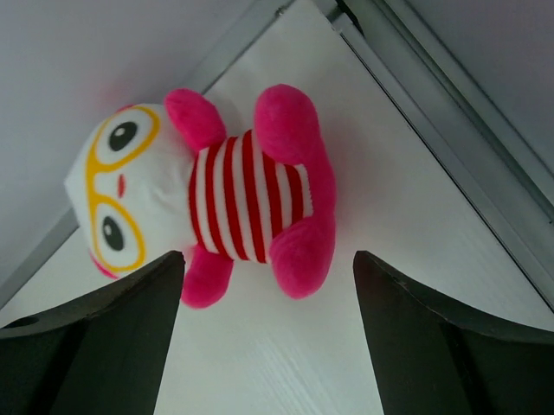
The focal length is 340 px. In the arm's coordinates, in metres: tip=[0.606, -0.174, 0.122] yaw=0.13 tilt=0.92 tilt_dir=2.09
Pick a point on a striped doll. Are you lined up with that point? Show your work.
Striped doll: pixel (158, 181)
Going straight down, the gripper lands at: (294, 247)
Gap right in the image ≈ -0.076 m
Gap up in the image ≈ 0.034 m
Image right, in the arm's axes = (cos(yaw), sin(yaw)) = (cos(0.13), sin(0.13)) = (0.992, 0.130)
Image up, in the arm's axes = (-sin(yaw), cos(yaw)) = (-0.130, 0.992)
Move = gap right · image right + gap up · image up = -0.076 · (0.992, 0.130) + 0.034 · (-0.130, 0.992) = (-0.080, 0.024) m
Goal = tip + move = (0.606, -0.174) + (-0.080, 0.024) = (0.526, -0.150) m
Distance to move = √((-0.080)² + 0.024²) = 0.084 m
Lined up (within 0.02 m)? 0.084 ≥ 0.02, so no
